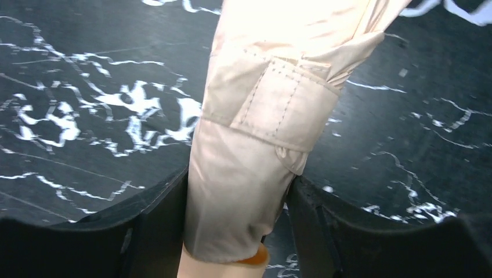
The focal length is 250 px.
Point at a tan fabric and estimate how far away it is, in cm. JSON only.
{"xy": [291, 46], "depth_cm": 9.2}
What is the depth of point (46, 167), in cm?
16.7
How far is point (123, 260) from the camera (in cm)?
6.5
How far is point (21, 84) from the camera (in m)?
0.158
